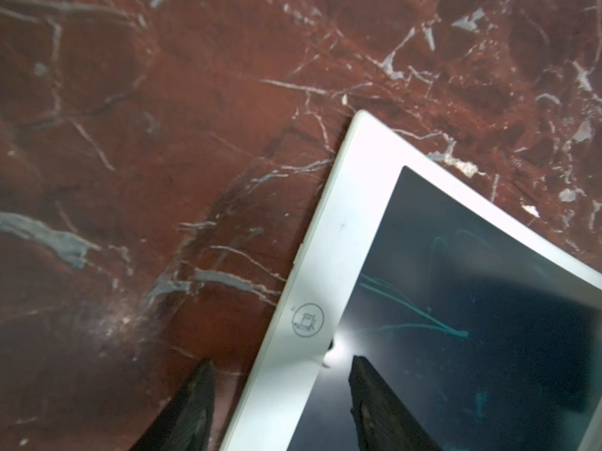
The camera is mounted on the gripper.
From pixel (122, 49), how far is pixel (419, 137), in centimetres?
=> 11.3 cm
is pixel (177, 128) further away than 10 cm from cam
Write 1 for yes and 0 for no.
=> 0
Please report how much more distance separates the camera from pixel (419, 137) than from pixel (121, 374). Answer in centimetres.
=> 2.8 cm
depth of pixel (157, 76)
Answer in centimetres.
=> 7.7 cm
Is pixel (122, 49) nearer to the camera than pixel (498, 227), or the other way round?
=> pixel (122, 49)
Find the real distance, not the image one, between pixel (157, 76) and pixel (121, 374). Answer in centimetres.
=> 9.6 cm
